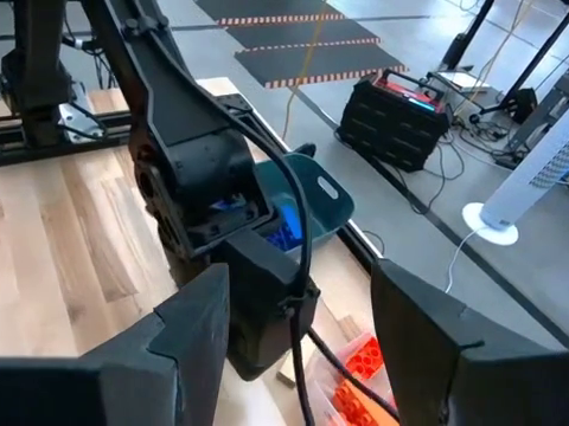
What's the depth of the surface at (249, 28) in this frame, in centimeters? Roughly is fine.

Around 327 cm.

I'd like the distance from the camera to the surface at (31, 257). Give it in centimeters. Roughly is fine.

47 cm.

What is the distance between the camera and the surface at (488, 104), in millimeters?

Maybe 3455 mm.

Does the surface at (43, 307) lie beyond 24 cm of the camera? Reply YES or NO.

YES

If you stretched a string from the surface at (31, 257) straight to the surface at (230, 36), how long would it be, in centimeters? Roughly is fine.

They're about 302 cm apart.

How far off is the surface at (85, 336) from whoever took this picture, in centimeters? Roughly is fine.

I'd say 42 cm.

